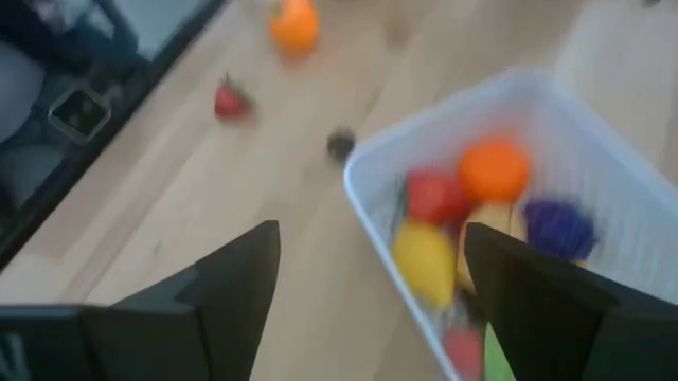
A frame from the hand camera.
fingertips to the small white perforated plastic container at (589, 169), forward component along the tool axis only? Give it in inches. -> 4.5
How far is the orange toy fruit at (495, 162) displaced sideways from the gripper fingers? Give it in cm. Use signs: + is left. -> -10.3
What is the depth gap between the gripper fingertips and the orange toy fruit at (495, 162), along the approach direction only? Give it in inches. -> 5.6
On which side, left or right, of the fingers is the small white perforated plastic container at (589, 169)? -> right
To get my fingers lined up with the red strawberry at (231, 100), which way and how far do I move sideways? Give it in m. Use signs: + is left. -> +0.112
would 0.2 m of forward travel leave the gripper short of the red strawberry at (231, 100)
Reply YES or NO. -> YES
